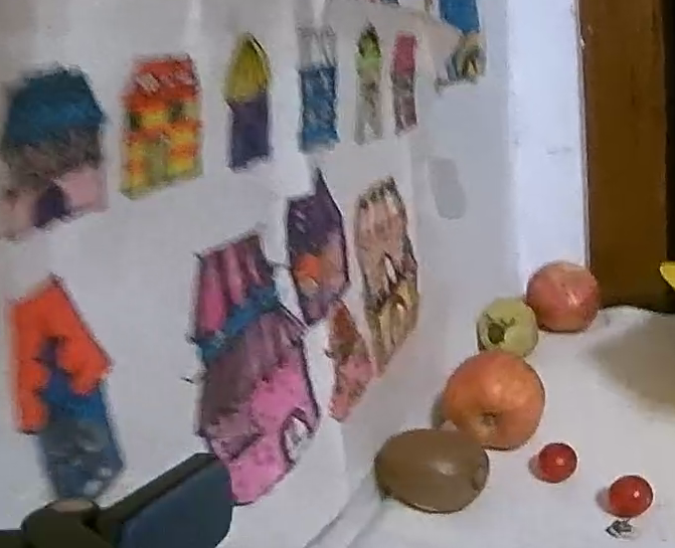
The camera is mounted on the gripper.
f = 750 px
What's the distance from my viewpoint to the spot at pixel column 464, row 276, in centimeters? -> roughly 57.9 centimeters
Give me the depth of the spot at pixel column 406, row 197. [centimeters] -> roughly 47.1 centimeters
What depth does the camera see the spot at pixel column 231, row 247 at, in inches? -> roughly 12.2 inches
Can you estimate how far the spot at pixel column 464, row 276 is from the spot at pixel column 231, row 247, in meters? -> roughly 0.306 meters
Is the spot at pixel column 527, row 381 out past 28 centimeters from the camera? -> yes
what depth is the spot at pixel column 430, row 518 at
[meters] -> roughly 0.418 meters
